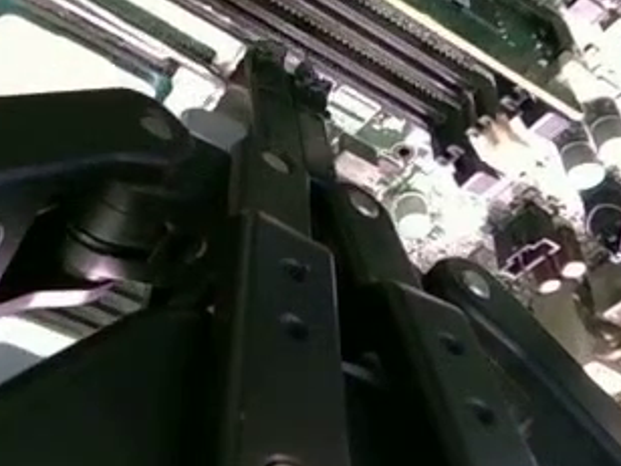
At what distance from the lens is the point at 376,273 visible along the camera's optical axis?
0.108 metres

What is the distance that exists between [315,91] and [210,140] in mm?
32

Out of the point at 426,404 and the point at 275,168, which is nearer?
the point at 426,404

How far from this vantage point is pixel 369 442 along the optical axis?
0.085m

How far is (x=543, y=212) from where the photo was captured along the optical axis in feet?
0.690

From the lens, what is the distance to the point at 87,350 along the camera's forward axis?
0.076 meters

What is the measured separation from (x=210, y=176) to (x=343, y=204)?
0.067 feet

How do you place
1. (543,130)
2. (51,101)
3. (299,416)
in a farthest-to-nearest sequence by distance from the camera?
(543,130) > (51,101) > (299,416)

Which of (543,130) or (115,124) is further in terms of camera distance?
(543,130)

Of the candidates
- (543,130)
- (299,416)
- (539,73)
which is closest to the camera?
(299,416)

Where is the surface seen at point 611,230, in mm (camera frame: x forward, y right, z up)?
(196, 69, 1)

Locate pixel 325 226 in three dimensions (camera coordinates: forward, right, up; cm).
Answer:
(11.9, 0.2, 0.1)

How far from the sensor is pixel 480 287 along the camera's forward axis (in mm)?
122

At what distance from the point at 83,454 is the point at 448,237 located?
0.163 m

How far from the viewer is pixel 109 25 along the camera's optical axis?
165mm

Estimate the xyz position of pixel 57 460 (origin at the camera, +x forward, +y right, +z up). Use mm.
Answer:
(65, -20, -18)

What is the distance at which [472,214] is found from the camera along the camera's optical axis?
8.38 inches

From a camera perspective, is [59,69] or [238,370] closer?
[238,370]

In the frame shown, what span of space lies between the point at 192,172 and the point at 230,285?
31 mm

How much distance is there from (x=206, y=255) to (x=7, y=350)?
16.7 cm

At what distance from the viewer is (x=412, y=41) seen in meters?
0.170

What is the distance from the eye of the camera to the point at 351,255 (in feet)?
0.365

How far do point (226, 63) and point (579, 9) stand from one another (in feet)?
0.243
